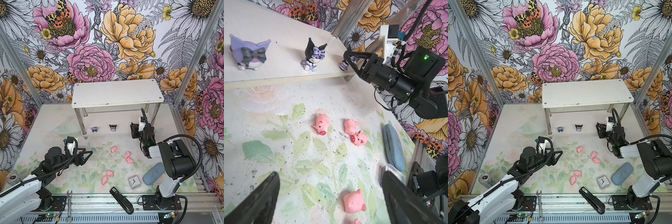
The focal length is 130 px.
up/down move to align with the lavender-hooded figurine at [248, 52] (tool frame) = 2.9 in up
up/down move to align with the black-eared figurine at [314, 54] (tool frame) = 2.5 in up
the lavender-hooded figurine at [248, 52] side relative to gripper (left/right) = left
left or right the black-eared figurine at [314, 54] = left
